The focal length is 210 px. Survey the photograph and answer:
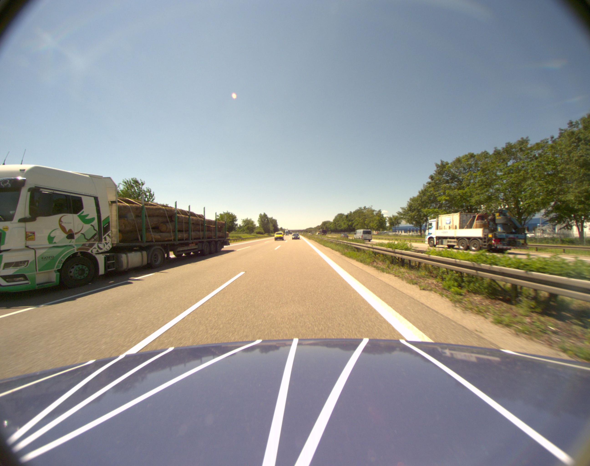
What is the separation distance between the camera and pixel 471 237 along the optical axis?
18.7 meters

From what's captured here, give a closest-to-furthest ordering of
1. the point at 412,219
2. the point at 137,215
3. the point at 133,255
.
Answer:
1. the point at 133,255
2. the point at 137,215
3. the point at 412,219

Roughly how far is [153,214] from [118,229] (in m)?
2.69

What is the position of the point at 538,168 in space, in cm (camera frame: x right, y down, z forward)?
(3481, -953, 2972)

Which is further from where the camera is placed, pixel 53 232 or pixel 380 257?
pixel 380 257

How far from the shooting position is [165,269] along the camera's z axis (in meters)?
10.6

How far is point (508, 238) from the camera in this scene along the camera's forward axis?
15.5 m

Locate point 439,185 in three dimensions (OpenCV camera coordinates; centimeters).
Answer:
(3692, -1289, 5349)

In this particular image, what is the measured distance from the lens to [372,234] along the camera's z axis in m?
35.2

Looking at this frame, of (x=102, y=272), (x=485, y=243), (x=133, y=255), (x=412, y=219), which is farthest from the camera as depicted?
(x=412, y=219)

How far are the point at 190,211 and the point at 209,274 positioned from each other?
6552mm

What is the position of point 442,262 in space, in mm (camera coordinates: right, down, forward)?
(4224, 773, 5971)

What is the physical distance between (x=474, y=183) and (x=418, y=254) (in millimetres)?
47398

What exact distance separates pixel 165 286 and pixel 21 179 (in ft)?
15.6

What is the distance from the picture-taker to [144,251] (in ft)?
32.8

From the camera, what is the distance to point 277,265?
1064cm

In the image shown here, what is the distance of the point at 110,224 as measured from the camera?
25.6ft

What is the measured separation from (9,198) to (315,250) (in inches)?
626

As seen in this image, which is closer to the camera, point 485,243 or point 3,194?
point 3,194

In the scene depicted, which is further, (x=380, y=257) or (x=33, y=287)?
(x=380, y=257)

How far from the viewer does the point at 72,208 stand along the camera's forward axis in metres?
7.53

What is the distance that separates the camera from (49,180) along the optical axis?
6.00m

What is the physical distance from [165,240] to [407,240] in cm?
4816
